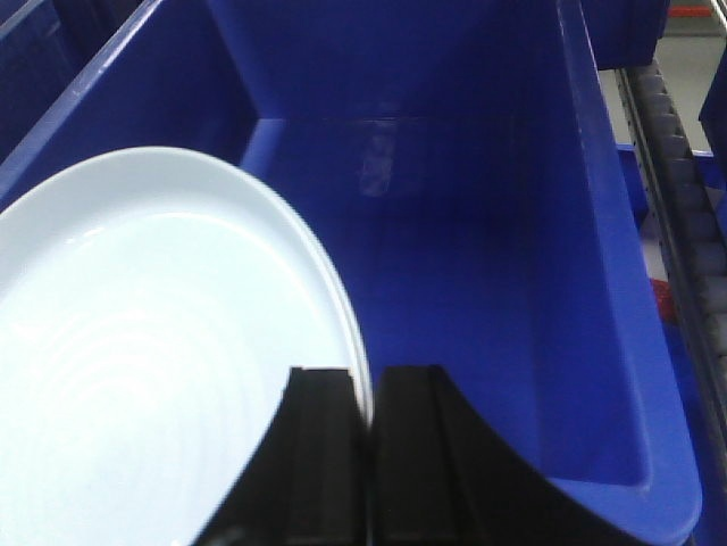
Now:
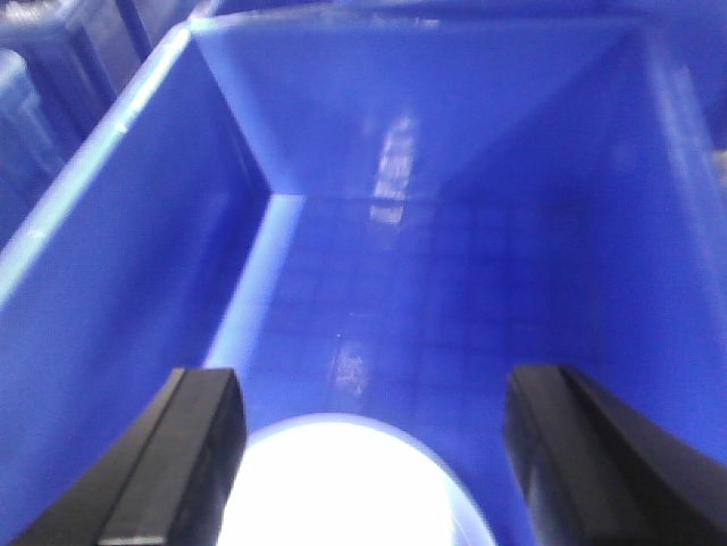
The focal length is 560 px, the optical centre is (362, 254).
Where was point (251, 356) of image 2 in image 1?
hidden
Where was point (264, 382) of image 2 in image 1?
hidden
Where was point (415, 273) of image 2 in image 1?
[380, 169]
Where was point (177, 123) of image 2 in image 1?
[178, 39]
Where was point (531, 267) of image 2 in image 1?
[475, 160]
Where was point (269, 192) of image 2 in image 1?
[256, 117]
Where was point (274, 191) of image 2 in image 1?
[259, 115]
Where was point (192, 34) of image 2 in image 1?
out of view
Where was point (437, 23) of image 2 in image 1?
out of view
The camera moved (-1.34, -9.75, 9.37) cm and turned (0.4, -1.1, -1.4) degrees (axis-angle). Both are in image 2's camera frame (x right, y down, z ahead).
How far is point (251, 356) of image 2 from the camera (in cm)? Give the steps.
Match in image 1: hidden, so can't triangulate
Estimated depth ~ 43.6 cm
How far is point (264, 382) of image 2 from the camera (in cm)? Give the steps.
Match in image 1: hidden, so can't triangulate
Estimated depth ~ 41.9 cm
